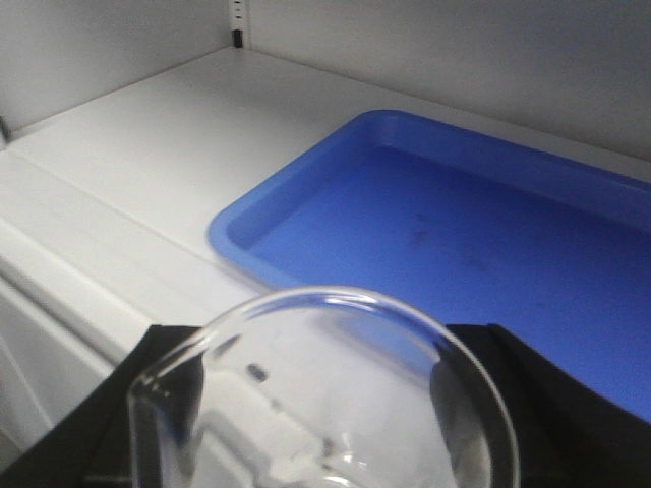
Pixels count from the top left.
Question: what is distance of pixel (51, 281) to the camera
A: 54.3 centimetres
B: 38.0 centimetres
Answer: B

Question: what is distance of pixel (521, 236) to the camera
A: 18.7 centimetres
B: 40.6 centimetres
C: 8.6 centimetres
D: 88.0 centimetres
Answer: B

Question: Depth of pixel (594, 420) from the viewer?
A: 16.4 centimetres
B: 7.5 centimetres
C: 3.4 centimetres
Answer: B

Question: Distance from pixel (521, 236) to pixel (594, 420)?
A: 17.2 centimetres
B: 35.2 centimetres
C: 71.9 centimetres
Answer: B

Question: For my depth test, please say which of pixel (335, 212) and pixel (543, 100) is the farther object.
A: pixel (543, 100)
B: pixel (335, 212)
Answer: A

